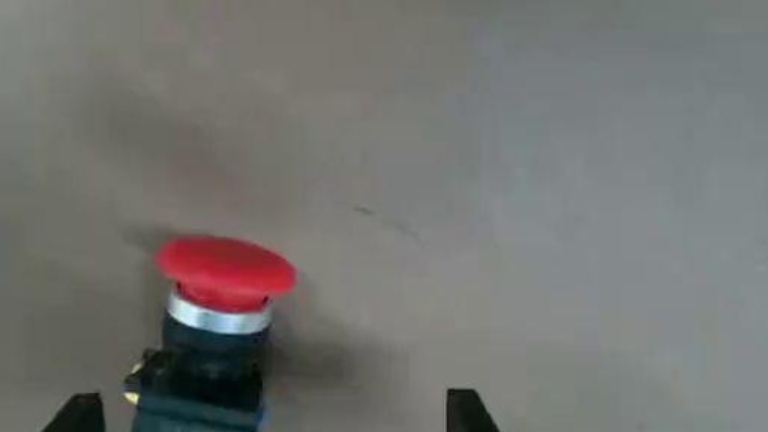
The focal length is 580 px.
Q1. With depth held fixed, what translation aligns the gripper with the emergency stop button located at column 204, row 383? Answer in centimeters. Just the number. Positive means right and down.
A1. (-1.9, -0.6)

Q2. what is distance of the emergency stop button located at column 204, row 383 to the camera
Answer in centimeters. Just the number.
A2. 15.0

